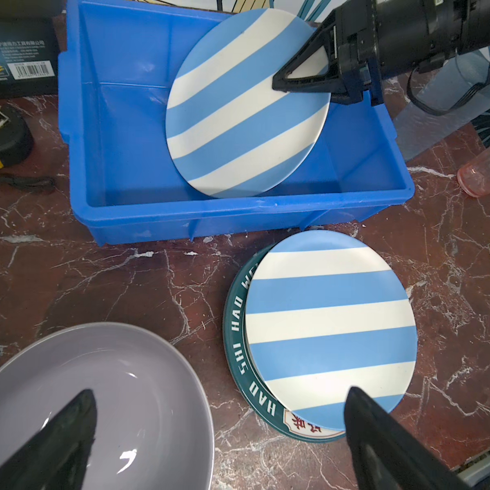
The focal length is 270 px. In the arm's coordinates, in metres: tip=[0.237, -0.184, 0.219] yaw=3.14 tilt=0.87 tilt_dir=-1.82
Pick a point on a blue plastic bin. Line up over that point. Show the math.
Blue plastic bin: pixel (132, 41)
Spot straight below the gripper: (164, 375)
Offset right in the picture ≈ -0.064 m
Offset up in the picture ≈ 0.343 m
Picture right, in the arm's axes = (cos(yaw), sin(yaw)) = (cos(3.14), sin(3.14)) = (-1.000, 0.002)
Picture up, in the arm's axes = (-sin(yaw), cos(yaw)) = (-0.002, -1.000)
Move = offset right × picture right + offset up × picture up = -0.064 × (-1.000, 0.002) + 0.343 × (-0.002, -1.000) = (0.063, -0.343) m
New position = tip + move = (0.237, -0.184) + (0.063, -0.343) = (0.300, -0.527) m
Distance to move = √(0.063² + (-0.343)²) = 0.349 m
Lined up before moving (within 0.02 m)? 0.349 ≥ 0.02, so no
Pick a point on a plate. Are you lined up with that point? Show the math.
Plate: pixel (330, 332)
Spot straight below the gripper: (164, 375)
Offset right in the picture ≈ 0.186 m
Offset up in the picture ≈ 0.037 m
Picture right, in the arm's axes = (cos(yaw), sin(yaw)) = (cos(3.14), sin(3.14)) = (-1.000, 0.002)
Picture up, in the arm's axes = (-sin(yaw), cos(yaw)) = (-0.002, -1.000)
Move = offset right × picture right + offset up × picture up = 0.186 × (-1.000, 0.002) + 0.037 × (-0.002, -1.000) = (-0.186, -0.037) m
New position = tip + move = (0.237, -0.184) + (-0.186, -0.037) = (0.051, -0.221) m
Distance to move = √((-0.186)² + (-0.037)²) = 0.190 m
Lined up (within 0.02 m)? 0.190 ≥ 0.02, so no
